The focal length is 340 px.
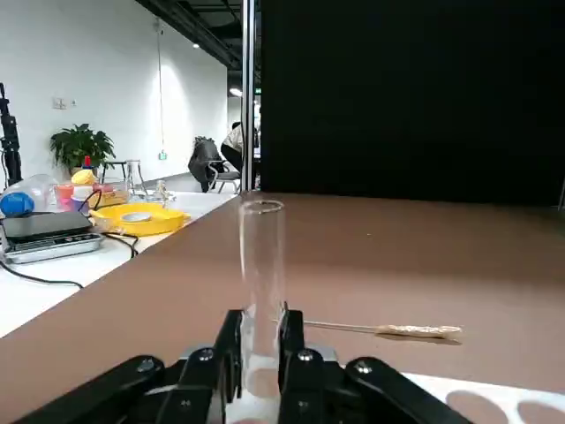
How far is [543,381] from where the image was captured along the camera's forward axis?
0.30 meters

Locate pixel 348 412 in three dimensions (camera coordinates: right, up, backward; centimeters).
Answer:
(1.9, -5.7, -9.8)

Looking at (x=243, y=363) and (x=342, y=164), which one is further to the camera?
(x=342, y=164)

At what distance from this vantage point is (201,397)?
0.08 m

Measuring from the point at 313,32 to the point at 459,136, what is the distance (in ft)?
2.10

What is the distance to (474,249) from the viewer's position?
0.69 m

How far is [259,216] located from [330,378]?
6.2 centimetres

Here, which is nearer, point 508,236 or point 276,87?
point 508,236

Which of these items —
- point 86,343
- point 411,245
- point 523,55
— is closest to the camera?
point 86,343

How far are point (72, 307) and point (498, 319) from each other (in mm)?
514

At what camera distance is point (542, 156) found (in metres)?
1.19

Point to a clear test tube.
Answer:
(262,278)

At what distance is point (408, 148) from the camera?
1.26 meters

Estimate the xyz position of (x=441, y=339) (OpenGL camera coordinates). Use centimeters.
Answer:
(17.0, -13.2, -36.6)

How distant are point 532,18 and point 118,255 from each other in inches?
55.51

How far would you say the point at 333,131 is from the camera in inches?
50.54

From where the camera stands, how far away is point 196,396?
0.08 metres

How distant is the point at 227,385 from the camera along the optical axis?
11.9 centimetres
